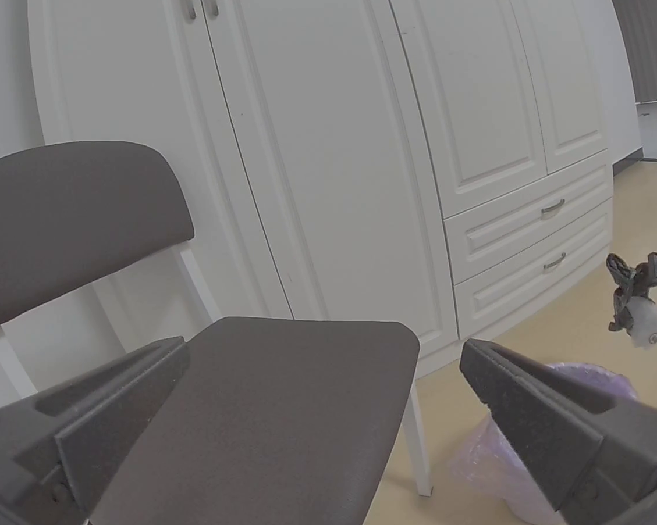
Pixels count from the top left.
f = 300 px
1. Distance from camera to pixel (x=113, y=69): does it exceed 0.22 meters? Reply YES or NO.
YES.
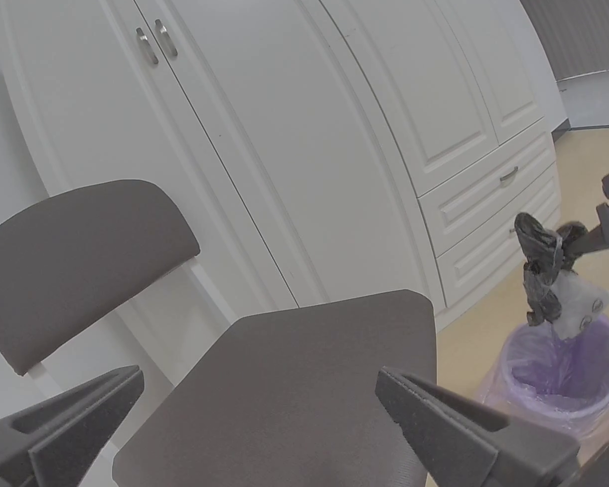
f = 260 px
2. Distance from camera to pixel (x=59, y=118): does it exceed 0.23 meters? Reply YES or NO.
YES.
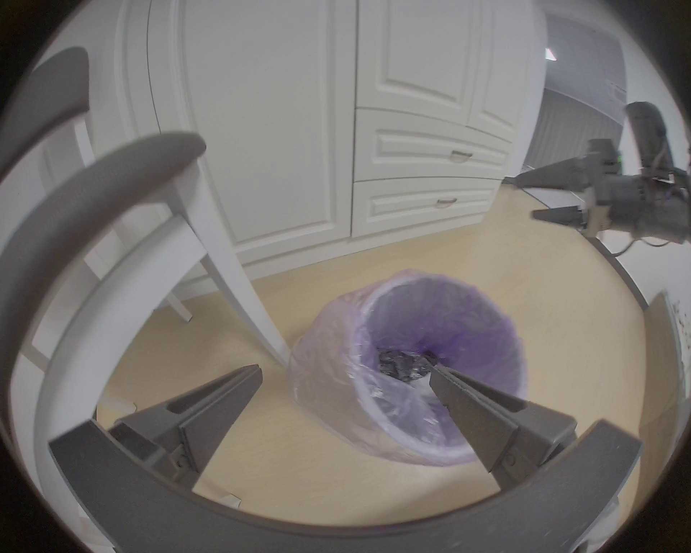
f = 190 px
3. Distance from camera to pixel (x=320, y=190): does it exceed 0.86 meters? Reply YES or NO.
NO.
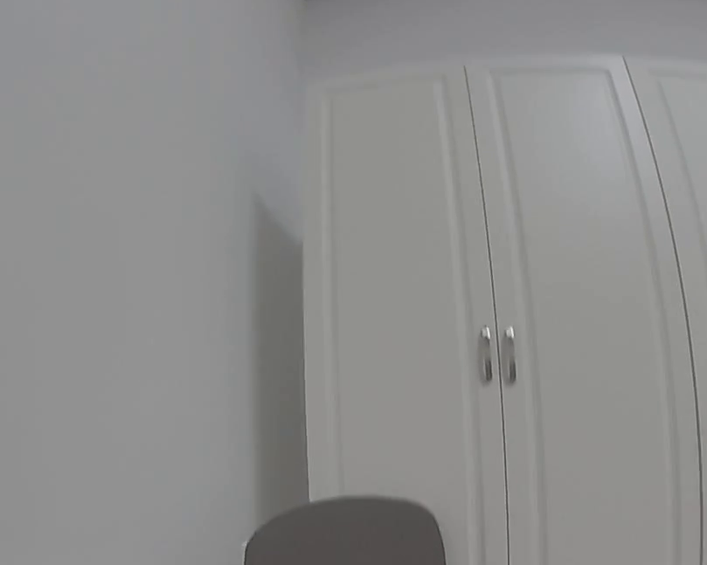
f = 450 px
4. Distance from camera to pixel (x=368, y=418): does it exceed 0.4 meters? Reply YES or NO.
YES.
